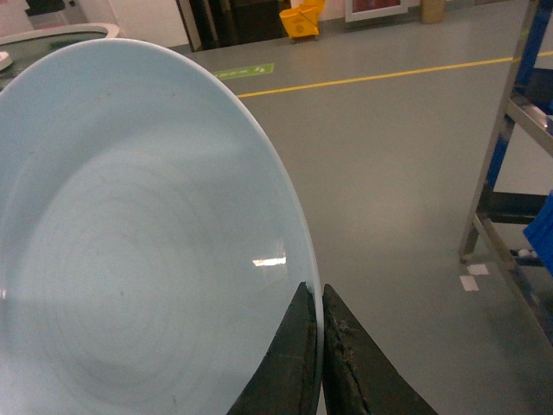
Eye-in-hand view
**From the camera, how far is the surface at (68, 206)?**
Its depth is about 5.8 inches.

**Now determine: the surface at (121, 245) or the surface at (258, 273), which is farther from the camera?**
The surface at (121, 245), it's more distant.

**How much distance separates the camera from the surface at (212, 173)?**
It's 4.6 inches away.

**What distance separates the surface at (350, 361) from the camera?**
Depth: 2.8 inches.

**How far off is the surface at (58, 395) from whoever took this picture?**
It's roughly 5.4 inches from the lens.

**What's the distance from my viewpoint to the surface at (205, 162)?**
4.7 inches, roughly.

